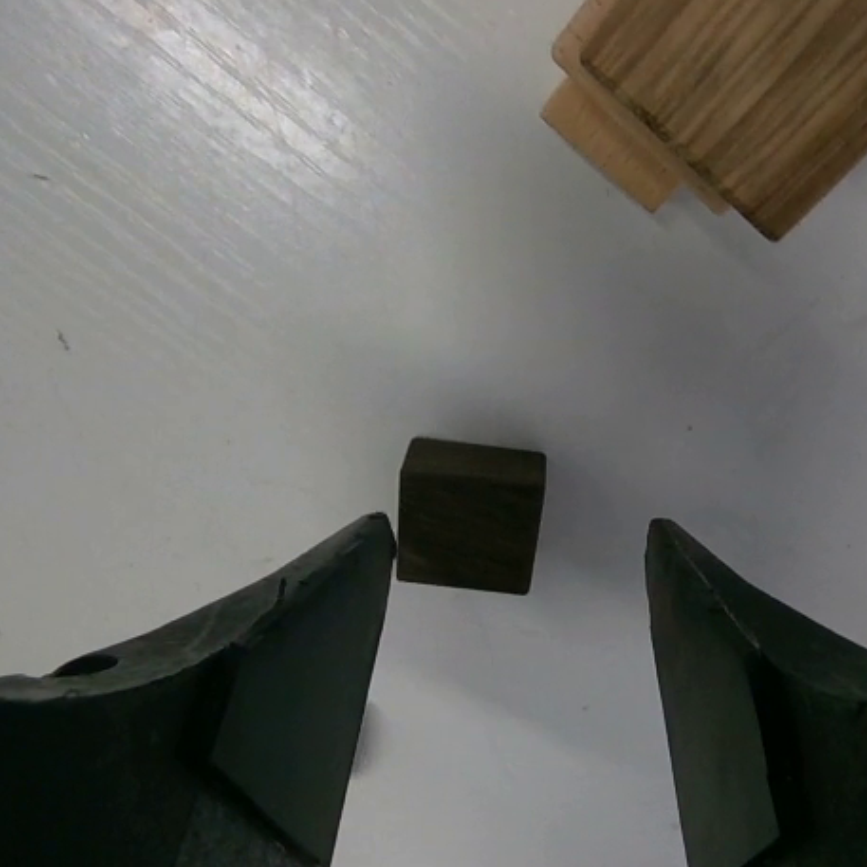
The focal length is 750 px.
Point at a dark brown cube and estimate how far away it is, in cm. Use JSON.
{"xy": [471, 498], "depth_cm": 15.4}
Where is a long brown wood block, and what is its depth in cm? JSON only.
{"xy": [769, 90], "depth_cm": 7.5}
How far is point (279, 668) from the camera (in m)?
0.091
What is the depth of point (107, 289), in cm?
14.7
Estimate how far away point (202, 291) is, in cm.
14.7
